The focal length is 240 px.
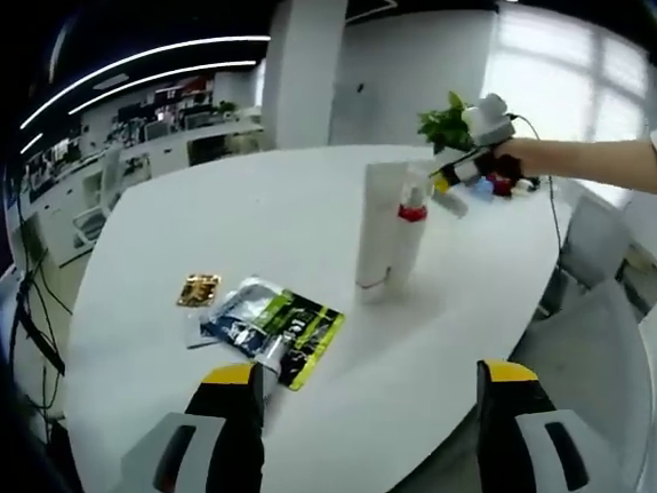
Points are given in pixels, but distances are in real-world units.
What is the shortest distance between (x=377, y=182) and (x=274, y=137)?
2.717 metres

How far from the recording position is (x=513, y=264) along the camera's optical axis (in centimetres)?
40.9

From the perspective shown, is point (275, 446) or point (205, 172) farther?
point (205, 172)

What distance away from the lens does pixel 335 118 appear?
10.820 ft

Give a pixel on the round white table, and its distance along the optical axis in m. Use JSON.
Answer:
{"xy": [248, 208], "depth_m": 0.551}

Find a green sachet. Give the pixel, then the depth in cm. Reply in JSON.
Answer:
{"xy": [275, 320], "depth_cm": 28.8}

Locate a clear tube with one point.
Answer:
(270, 355)

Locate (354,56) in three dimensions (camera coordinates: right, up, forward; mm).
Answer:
(247, 2684, 2629)

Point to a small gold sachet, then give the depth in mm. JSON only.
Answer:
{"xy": [197, 288], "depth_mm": 327}

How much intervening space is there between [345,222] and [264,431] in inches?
16.41

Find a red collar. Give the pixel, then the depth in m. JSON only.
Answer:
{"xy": [413, 213], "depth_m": 0.271}

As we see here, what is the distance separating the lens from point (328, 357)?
0.251 m

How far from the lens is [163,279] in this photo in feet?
1.113

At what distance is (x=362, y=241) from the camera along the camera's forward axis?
0.270 m

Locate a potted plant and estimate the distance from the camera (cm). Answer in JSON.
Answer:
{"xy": [446, 124], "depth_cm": 86.0}

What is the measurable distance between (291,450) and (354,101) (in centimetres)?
354.1

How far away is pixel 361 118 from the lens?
2.947 m

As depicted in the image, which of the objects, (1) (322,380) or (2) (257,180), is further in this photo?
(2) (257,180)

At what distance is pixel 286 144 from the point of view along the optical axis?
8.760ft

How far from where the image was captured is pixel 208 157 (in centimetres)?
279.3

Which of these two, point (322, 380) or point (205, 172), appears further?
point (205, 172)

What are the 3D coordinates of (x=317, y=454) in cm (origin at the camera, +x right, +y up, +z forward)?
(-1.9, -18.5, 15.8)

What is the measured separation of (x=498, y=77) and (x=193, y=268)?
2.670m
